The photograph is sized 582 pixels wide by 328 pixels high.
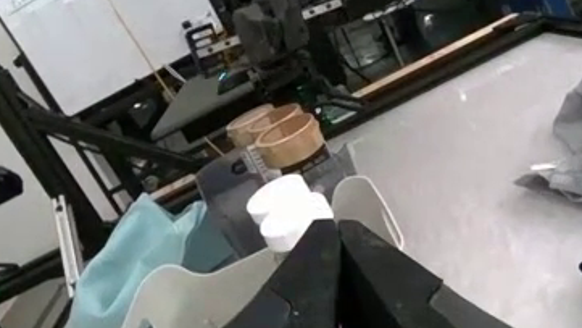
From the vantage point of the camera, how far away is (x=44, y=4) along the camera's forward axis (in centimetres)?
358.0

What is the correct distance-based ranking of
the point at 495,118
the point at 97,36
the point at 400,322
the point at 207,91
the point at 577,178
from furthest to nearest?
the point at 97,36
the point at 207,91
the point at 495,118
the point at 577,178
the point at 400,322

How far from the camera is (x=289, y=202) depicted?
1.088 ft

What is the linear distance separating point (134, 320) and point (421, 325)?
1.188 feet

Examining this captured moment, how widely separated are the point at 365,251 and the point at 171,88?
3.79 m

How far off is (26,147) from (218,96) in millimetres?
517

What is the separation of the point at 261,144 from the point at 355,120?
1.100 ft

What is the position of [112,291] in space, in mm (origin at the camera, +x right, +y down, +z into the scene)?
(-176, 125, 516)

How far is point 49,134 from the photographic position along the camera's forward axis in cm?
76.1

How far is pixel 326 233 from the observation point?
97mm

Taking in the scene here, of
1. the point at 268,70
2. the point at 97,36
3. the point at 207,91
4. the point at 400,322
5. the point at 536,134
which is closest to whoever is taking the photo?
the point at 400,322

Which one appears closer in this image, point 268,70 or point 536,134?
point 536,134

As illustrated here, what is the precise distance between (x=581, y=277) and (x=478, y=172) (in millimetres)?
181

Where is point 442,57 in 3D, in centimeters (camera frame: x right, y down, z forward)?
(23.9, -16.8, 82.0)

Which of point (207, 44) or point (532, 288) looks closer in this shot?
point (532, 288)

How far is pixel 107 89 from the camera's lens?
3.71m

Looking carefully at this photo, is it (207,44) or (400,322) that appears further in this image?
(207,44)

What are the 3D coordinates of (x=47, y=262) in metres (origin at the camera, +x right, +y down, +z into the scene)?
(-0.393, 0.159, 0.845)

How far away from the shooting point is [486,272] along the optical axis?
362 millimetres

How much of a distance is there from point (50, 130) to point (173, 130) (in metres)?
0.42

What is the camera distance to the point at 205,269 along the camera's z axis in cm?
52.0

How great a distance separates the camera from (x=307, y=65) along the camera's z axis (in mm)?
722

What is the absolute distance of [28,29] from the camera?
11.824 ft
